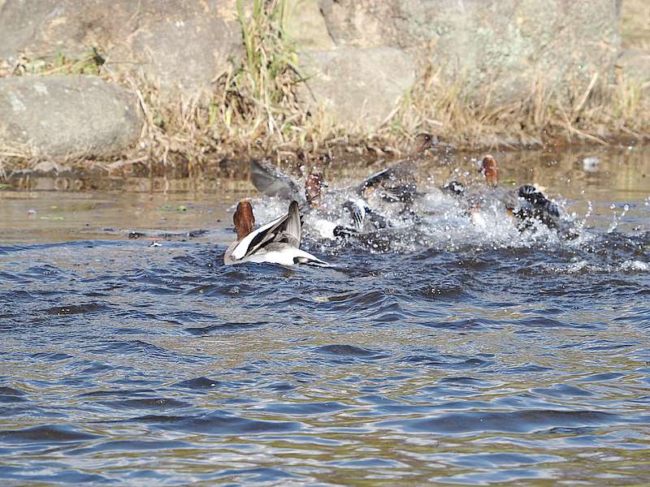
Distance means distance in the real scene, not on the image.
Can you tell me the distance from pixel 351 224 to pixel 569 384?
7.13m

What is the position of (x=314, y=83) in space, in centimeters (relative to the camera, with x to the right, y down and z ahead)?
(-12, -184, 2500)

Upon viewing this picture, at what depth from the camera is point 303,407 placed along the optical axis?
308 inches

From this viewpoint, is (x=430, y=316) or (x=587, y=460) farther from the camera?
(x=430, y=316)

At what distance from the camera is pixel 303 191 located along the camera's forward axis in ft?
56.4

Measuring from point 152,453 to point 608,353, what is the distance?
291 cm

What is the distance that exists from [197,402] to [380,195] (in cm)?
909

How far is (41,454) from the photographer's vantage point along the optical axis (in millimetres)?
6922

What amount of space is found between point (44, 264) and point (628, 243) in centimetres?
386

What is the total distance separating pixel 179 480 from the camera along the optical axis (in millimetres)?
6437

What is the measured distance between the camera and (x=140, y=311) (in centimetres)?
1083

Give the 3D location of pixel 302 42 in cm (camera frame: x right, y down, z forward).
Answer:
(-29, -257, 2787)

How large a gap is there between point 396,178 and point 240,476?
10.3 meters

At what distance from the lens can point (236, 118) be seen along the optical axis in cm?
2339

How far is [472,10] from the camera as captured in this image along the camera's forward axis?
89.6 ft

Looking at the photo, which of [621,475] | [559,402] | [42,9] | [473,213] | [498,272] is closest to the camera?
[621,475]

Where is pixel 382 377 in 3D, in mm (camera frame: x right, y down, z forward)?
(225, 526, 8570)

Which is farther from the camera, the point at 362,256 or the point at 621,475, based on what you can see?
the point at 362,256

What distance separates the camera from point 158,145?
2203 centimetres

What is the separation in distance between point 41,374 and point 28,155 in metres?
12.3

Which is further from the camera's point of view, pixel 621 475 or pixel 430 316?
pixel 430 316

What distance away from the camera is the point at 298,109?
2400cm

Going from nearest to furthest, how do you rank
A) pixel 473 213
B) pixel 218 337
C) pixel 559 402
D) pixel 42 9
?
pixel 559 402, pixel 218 337, pixel 473 213, pixel 42 9
